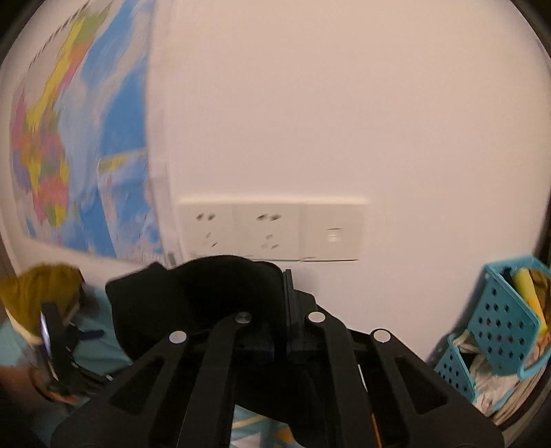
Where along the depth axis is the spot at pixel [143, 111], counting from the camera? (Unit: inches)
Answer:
About 8.8 inches
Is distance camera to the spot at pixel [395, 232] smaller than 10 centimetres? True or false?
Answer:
False
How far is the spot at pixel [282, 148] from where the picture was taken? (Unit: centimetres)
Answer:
About 23.9 centimetres
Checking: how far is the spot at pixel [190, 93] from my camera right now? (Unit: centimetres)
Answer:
About 21.4 centimetres
